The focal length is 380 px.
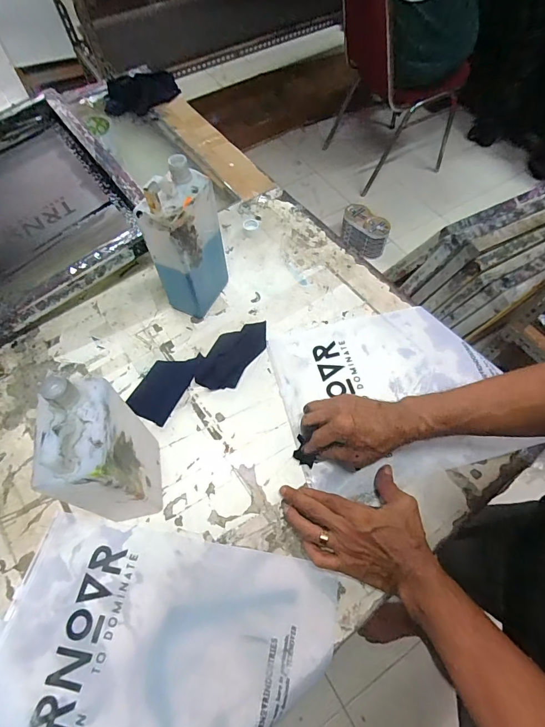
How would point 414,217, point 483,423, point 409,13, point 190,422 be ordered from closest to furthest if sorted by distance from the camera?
point 483,423 → point 190,422 → point 409,13 → point 414,217

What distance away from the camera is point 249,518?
0.467 m

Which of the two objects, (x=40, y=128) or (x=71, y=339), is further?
(x=40, y=128)

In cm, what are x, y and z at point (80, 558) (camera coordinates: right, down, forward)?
(-22.2, 22.6, 44.5)

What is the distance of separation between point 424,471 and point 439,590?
0.492 feet

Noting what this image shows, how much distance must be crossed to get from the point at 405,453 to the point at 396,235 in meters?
1.447

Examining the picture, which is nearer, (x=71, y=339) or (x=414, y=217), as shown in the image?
(x=71, y=339)

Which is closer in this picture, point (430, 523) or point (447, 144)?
point (430, 523)

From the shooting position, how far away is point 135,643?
40.6cm

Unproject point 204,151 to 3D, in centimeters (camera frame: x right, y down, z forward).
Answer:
(-14.1, -44.0, 79.8)

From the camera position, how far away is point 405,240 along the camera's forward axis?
1.712 m

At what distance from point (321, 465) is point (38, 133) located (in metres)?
0.840

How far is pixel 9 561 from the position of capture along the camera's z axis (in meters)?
0.444

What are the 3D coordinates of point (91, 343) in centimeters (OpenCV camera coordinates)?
(-27.6, -3.0, 58.6)

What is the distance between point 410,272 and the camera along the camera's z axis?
1262mm

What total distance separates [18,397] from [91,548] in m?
0.242

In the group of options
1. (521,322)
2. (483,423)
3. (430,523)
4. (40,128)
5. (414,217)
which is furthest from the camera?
(414,217)

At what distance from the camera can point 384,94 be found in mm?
1865

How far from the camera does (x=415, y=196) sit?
1819mm

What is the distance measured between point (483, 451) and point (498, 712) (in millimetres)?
280

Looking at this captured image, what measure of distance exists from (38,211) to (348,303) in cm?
56.1

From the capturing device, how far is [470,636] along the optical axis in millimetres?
322

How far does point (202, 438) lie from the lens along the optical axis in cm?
51.6
